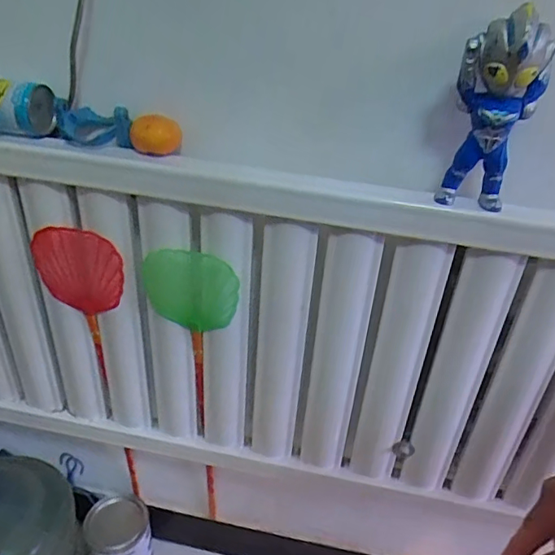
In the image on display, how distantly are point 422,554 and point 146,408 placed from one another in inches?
24.95

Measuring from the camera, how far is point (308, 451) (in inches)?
33.31

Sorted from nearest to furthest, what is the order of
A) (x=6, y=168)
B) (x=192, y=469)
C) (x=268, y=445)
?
1. (x=6, y=168)
2. (x=268, y=445)
3. (x=192, y=469)

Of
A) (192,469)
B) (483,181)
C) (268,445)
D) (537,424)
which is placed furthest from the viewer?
(192,469)

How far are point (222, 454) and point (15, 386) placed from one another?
1.251 ft

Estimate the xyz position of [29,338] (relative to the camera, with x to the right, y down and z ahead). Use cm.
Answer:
(-40.0, 9.8, 82.9)

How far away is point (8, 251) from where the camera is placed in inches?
29.00

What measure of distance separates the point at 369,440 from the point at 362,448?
0.021 metres

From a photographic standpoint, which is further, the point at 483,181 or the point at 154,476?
the point at 154,476

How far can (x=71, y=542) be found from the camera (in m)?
0.924

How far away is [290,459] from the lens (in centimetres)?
85.4

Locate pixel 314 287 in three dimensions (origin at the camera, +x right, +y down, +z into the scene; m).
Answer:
(0.050, 0.014, 0.694)

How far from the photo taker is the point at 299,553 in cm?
108.6

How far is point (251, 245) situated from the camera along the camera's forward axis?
66.4cm

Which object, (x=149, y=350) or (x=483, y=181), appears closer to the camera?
(x=483, y=181)

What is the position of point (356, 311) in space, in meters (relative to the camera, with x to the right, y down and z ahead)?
(0.110, 0.047, 0.711)

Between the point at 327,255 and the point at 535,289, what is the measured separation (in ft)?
0.845

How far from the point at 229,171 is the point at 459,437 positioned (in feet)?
1.769

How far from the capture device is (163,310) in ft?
2.398

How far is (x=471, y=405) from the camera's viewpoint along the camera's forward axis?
2.530ft

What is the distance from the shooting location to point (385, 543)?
3.389 ft

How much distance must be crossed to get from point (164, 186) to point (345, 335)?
12.91 inches

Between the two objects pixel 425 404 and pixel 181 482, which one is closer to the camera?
pixel 425 404
